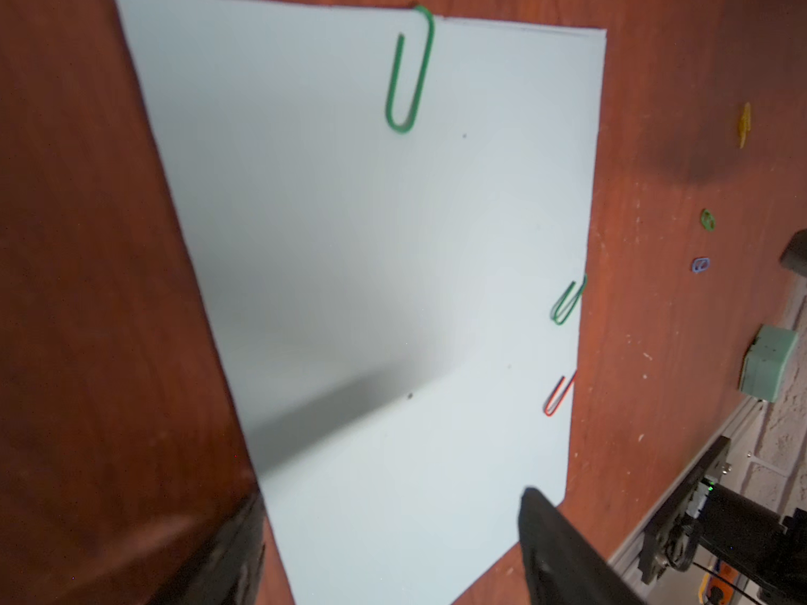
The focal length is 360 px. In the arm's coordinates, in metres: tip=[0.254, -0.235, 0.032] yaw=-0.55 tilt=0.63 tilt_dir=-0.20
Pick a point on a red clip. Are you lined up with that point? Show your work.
Red clip: pixel (552, 405)
Spot straight below the gripper: (359, 459)
Offset right in the picture ~ 0.103 m
Offset up in the picture ~ -0.017 m, after correcting for the viewing angle (in raw pixels, the point is above the landing spot)
Picture right, in the arm's axes = (cos(yaw), sin(yaw)) = (cos(-0.55), sin(-0.55)) = (0.853, -0.523)
Picture up, in the arm's axes = (-sin(yaw), cos(yaw)) = (0.523, 0.853)
Move = offset right * picture right + offset up * picture up = 0.103 * (0.853, -0.523) + (-0.017) * (0.523, 0.853) = (0.079, -0.068) m
Goal = tip + move = (0.254, -0.235) + (0.079, -0.068) = (0.333, -0.303) m
Distance to move = sqrt(0.079**2 + (-0.068)**2) = 0.104 m
Lined up (within 0.02 m)? 0.104 >= 0.02, so no
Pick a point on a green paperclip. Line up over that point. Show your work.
Green paperclip: pixel (403, 127)
Spot straight below the gripper: (359, 459)
Offset right in the picture ~ 0.014 m
Offset up in the picture ~ 0.090 m
Picture right, in the arm's axes = (cos(yaw), sin(yaw)) = (cos(-0.55), sin(-0.55)) = (0.853, -0.523)
Picture up, in the arm's axes = (-sin(yaw), cos(yaw)) = (0.523, 0.853)
Move = offset right * picture right + offset up * picture up = 0.014 * (0.853, -0.523) + 0.090 * (0.523, 0.853) = (0.059, 0.069) m
Goal = tip + move = (0.254, -0.235) + (0.059, 0.069) = (0.313, -0.166) m
Distance to move = sqrt(0.059**2 + 0.069**2) = 0.091 m
Already lined up (within 0.02 m)? 0.091 >= 0.02, so no
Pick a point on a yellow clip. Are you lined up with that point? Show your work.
Yellow clip: pixel (747, 108)
Spot straight below the gripper: (359, 459)
Offset right in the picture ~ 0.271 m
Offset up in the picture ~ 0.122 m
Picture right, in the arm's axes = (cos(yaw), sin(yaw)) = (cos(-0.55), sin(-0.55)) = (0.853, -0.523)
Picture up, in the arm's axes = (-sin(yaw), cos(yaw)) = (0.523, 0.853)
Move = offset right * picture right + offset up * picture up = 0.271 * (0.853, -0.523) + 0.122 * (0.523, 0.853) = (0.295, -0.038) m
Goal = tip + move = (0.254, -0.235) + (0.295, -0.038) = (0.549, -0.273) m
Distance to move = sqrt(0.295**2 + (-0.038)**2) = 0.297 m
Lined up (within 0.02 m)? 0.297 >= 0.02, so no
